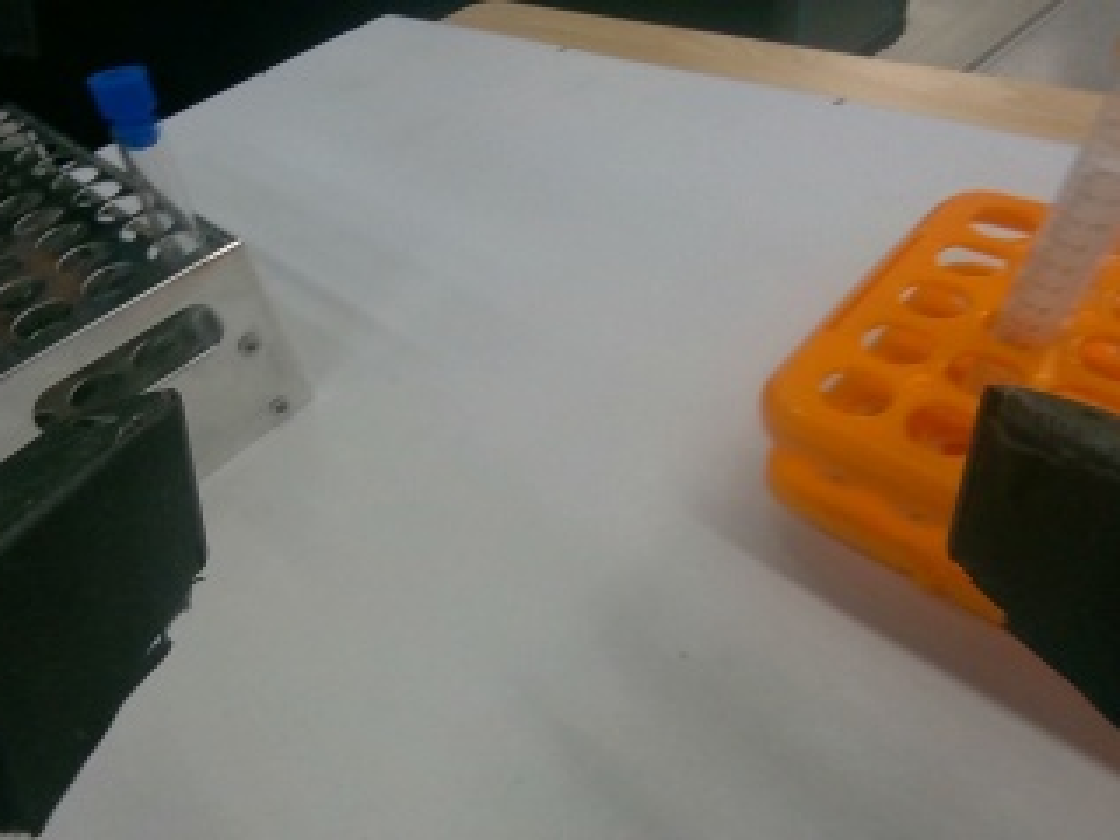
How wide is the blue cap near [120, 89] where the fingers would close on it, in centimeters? 1.6
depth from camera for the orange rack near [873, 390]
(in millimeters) 194
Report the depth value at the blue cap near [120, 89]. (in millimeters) 218
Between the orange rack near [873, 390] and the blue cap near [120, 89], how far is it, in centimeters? 22.5
